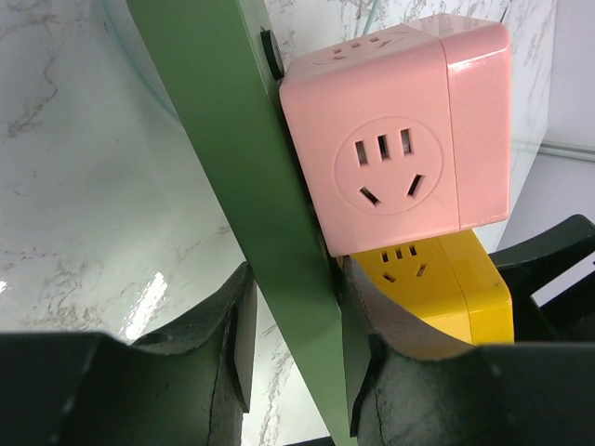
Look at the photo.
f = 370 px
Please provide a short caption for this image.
Gripper at a long green bar beside socket blocks
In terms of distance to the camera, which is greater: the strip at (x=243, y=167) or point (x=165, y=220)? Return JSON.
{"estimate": "point (x=165, y=220)"}
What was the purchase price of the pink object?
The price of the pink object cannot be determined from the photo.
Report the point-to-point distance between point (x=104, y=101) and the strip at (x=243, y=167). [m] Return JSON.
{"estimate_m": 0.065}
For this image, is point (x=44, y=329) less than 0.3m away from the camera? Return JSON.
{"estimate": true}
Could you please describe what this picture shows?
The picture shows a black gripper positioned around a long green bar, with a pink block and a yellow block bearing electrical socket slots beside it, above a white marbled surface.
